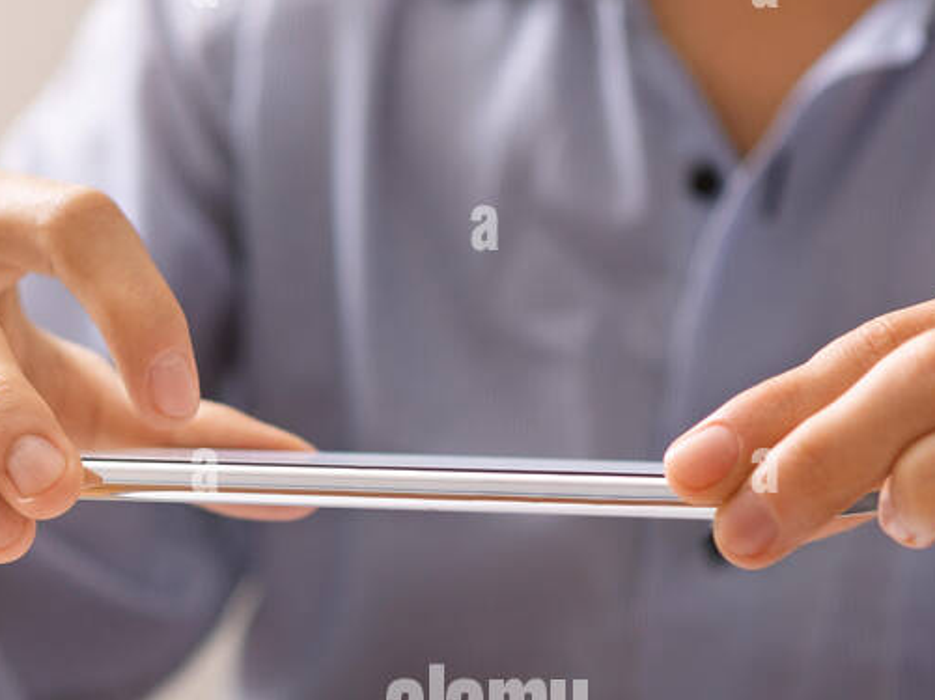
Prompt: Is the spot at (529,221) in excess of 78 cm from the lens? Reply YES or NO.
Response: YES

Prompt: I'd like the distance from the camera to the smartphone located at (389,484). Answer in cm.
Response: about 62.8 cm

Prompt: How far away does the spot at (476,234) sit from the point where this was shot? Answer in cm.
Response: about 102.6 cm

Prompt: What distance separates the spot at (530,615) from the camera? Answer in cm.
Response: about 101.1 cm

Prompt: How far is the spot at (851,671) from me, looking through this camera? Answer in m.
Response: about 0.987 m

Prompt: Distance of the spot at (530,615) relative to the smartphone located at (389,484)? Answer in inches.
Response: about 15.1 in

